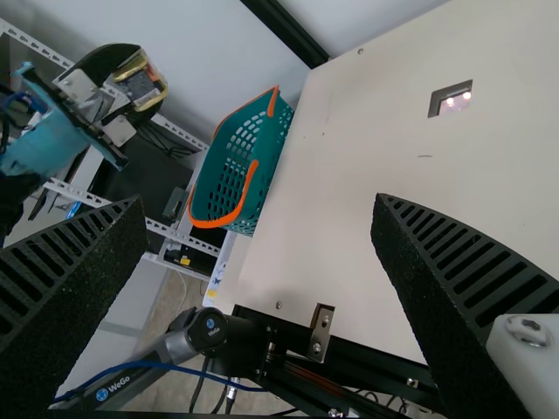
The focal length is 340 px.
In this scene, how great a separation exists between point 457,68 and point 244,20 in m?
0.558

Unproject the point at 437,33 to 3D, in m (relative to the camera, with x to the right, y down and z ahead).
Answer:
(0.275, -0.307, 0.594)

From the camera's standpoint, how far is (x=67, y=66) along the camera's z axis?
111.3 cm

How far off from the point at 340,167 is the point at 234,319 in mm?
335

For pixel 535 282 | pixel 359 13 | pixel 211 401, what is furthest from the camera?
pixel 211 401

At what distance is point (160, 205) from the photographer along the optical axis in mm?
1321

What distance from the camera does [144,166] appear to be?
1315 millimetres

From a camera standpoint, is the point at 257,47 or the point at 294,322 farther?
the point at 257,47

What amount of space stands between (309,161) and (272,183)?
119mm

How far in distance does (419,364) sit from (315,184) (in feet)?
1.213

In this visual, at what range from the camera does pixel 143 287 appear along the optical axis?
277.8 centimetres

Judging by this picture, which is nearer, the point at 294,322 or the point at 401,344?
the point at 401,344

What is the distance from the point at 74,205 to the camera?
1.239 metres

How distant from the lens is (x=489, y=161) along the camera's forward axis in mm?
431

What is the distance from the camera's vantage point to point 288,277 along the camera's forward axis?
62.1 cm

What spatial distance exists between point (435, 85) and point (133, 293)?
274.5 cm

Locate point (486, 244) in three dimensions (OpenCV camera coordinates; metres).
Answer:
(0.048, 0.008, 0.079)

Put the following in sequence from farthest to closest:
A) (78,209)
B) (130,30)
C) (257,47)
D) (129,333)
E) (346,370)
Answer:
(129,333), (78,209), (130,30), (257,47), (346,370)

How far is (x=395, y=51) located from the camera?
25.95 inches

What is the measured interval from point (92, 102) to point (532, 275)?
1.384 m

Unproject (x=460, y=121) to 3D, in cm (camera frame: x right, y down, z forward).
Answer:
(25.8, -12.5, 48.6)

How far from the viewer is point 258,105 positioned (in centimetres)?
96.4

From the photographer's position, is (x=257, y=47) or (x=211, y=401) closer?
(x=257, y=47)
